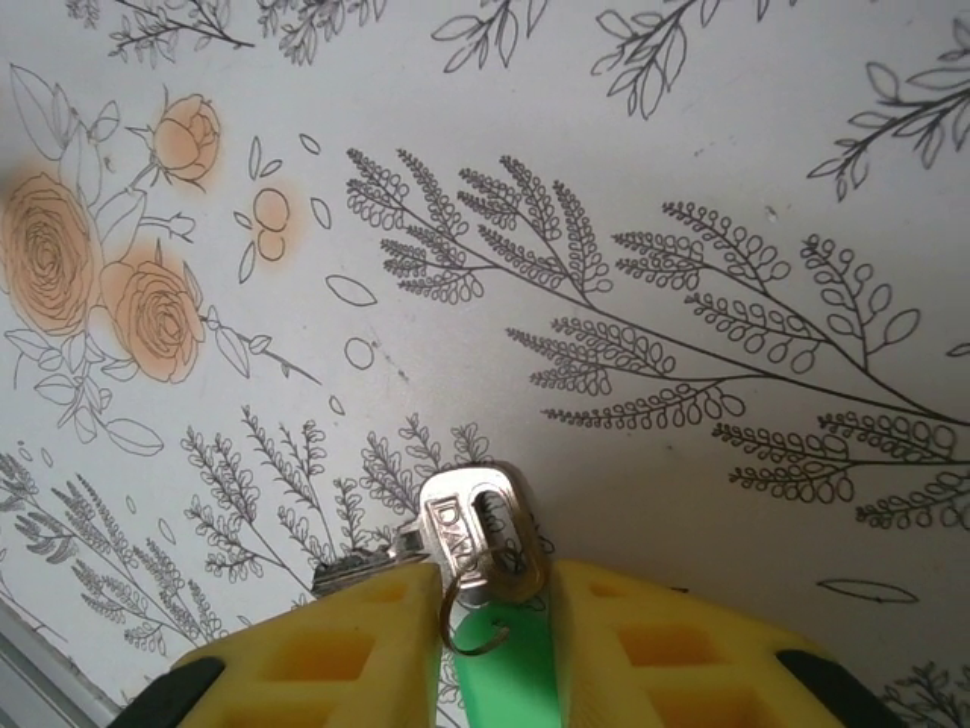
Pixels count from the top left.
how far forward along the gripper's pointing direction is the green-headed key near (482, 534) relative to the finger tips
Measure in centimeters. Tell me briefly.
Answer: 0.9 cm or so.
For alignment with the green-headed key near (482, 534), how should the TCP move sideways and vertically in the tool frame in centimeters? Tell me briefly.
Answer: Just 0.2 cm left and 0.3 cm up.
